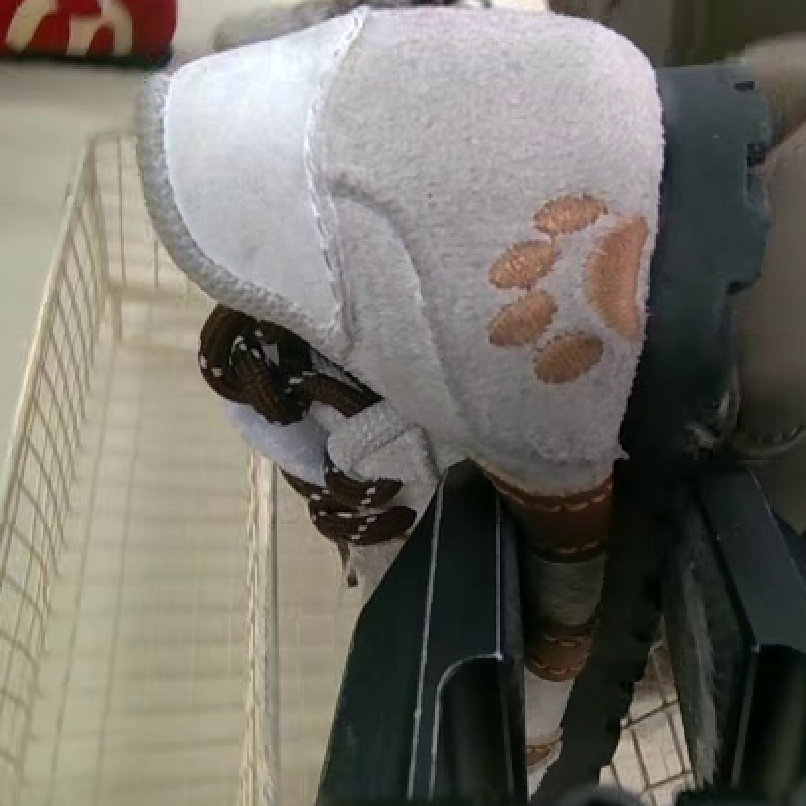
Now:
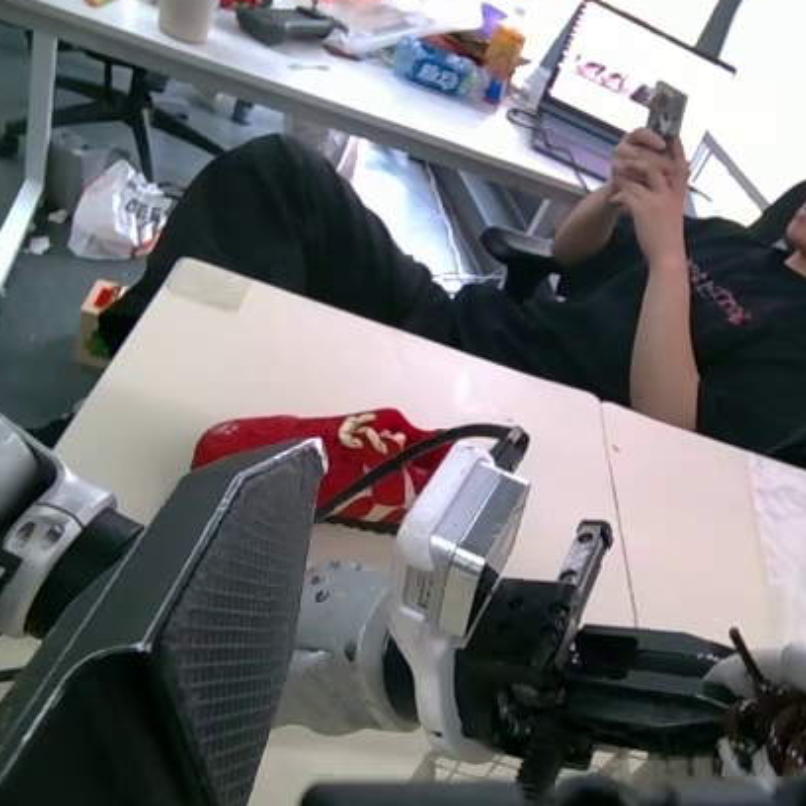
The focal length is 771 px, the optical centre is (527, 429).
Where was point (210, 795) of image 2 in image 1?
on the gripper
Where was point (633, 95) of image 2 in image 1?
out of view
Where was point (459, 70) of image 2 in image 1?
out of view
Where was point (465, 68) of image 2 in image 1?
out of view
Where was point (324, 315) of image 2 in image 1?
out of view
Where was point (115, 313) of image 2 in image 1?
out of view
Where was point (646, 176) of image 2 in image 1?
out of view
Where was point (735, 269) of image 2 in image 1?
out of view
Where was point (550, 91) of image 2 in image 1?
out of view
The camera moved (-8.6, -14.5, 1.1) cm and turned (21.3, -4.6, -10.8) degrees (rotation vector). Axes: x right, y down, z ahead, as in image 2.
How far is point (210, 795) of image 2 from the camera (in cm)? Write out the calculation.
Same point in image 1: it moves with the camera, so can't triangulate
Estimated depth ≈ 6.9 cm
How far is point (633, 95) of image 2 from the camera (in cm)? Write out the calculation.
Same point in image 1: out of view, so can't triangulate
Estimated depth ≈ 141.6 cm
